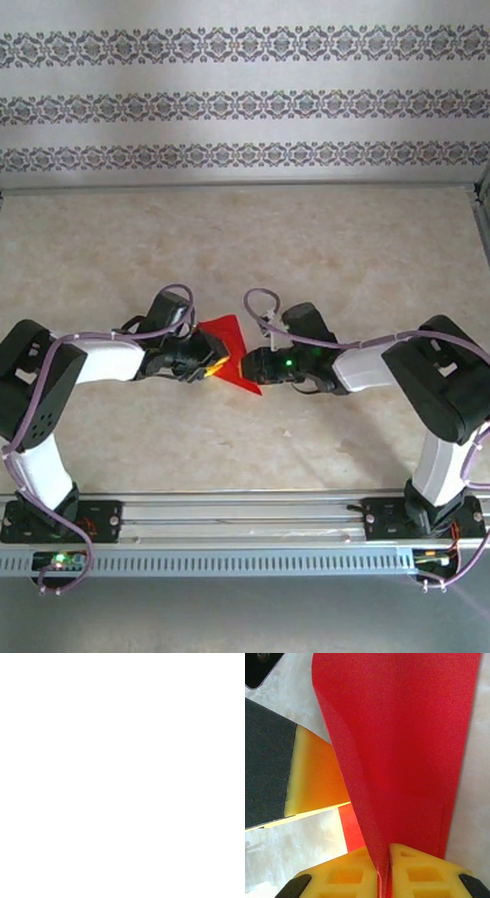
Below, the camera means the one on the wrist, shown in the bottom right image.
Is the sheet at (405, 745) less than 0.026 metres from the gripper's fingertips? no
